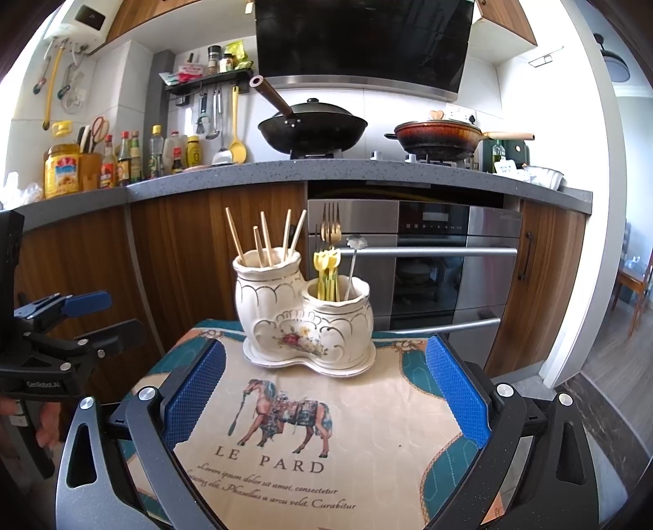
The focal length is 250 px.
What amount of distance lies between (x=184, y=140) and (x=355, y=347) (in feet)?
3.617

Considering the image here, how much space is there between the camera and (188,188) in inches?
18.31

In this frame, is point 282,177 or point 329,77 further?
point 329,77

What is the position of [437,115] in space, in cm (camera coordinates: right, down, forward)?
(39.6, -54.9, 71.4)

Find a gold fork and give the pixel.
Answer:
[329,224]

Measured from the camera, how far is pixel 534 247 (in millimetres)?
570

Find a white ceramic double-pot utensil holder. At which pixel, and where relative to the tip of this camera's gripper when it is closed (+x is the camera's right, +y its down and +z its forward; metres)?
(304, 318), offset (-0.026, 0.019, 0.153)

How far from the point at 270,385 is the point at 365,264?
0.356 meters

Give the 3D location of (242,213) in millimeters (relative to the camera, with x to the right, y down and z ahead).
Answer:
(-183, -122, 517)

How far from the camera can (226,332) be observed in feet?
1.297

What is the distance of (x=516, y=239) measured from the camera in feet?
1.843

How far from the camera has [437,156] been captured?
0.714 meters

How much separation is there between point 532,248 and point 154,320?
1.143 m

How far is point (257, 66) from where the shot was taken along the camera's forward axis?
31.47 inches

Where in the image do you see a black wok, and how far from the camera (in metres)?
[312, 126], 0.622 metres

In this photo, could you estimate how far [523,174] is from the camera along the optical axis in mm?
607

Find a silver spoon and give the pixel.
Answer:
(354,261)

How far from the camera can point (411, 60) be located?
2.432 feet

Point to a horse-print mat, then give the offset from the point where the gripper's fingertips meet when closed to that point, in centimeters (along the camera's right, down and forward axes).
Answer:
(327, 440), offset (-0.1, 14.0, 8.6)

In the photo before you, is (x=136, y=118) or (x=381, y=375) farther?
(x=136, y=118)

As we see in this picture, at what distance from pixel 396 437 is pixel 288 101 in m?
1.172

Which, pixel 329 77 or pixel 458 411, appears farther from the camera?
pixel 329 77

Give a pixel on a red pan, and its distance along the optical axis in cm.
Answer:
(439, 137), 64.9 cm
